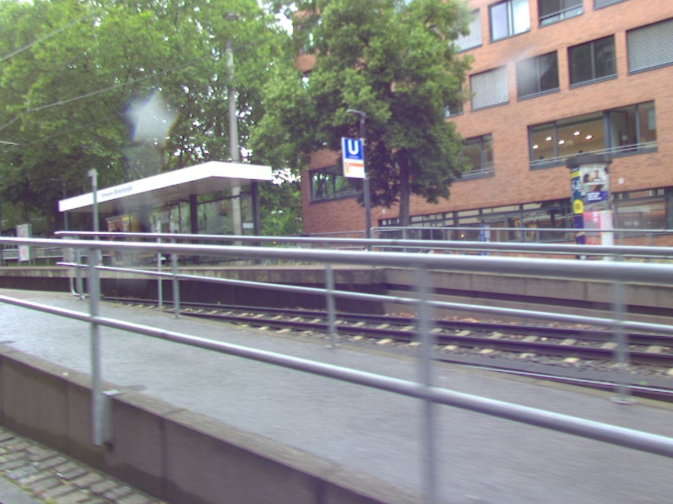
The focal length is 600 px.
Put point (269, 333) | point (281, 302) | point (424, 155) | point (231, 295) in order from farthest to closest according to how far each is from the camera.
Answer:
1. point (424, 155)
2. point (231, 295)
3. point (281, 302)
4. point (269, 333)

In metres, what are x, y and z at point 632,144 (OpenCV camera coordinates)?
(14.95, -5.26, 29.17)

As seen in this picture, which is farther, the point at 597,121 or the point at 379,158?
the point at 597,121

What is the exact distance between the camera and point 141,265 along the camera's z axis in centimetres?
2235

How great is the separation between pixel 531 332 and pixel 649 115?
24.1m

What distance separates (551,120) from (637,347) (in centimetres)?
2337

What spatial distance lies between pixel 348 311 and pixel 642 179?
689 inches

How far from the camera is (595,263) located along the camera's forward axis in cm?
1874

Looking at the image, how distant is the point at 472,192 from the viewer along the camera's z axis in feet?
103

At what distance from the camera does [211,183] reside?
66.2 ft

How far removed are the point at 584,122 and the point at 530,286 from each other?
21.0 m

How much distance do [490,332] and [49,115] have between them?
23.4 metres

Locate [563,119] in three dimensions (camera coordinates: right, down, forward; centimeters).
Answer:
(1141, -645, 2919)

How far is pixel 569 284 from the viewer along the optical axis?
1061cm

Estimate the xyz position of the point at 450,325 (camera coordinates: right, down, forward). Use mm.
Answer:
(2148, 1347, 11084)

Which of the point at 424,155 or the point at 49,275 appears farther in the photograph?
the point at 49,275

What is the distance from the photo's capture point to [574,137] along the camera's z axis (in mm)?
32708

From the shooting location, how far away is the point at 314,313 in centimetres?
1367

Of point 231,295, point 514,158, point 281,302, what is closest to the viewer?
point 281,302

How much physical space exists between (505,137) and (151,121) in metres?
19.5

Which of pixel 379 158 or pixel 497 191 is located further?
pixel 497 191

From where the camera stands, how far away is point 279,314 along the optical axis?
14.3 m

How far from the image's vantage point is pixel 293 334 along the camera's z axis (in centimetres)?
1054
